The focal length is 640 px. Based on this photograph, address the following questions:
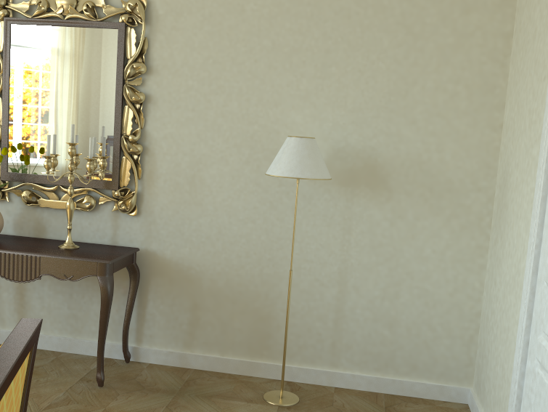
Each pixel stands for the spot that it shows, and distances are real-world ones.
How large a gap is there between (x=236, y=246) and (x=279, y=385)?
0.91m

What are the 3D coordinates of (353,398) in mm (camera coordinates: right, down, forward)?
(485, 1170, 3905)

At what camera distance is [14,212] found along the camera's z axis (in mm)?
4288

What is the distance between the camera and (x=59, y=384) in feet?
12.4

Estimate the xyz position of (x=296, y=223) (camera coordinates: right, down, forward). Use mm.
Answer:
(140, 109, 4023)

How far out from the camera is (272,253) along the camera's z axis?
13.3 ft

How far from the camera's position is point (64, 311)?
14.1 feet

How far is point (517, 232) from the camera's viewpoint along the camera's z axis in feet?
10.5

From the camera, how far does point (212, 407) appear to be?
143 inches

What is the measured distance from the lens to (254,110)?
3993mm

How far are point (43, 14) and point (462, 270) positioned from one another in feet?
10.1

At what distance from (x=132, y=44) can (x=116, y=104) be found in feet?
1.27

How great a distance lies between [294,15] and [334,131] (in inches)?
28.9

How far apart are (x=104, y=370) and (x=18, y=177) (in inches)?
54.3

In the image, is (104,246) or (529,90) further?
(104,246)

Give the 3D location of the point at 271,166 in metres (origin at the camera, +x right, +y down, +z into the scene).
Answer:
(-0.01, -0.22, 3.62)

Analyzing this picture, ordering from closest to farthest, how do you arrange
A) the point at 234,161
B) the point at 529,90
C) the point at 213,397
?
the point at 529,90
the point at 213,397
the point at 234,161

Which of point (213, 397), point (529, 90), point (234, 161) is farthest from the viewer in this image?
point (234, 161)

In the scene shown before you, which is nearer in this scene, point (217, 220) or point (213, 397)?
point (213, 397)

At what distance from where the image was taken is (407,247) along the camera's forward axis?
3.94 metres

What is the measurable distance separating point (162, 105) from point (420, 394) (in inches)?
95.2

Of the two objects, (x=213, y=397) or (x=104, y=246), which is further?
(x=104, y=246)

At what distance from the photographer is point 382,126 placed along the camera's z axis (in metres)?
3.89
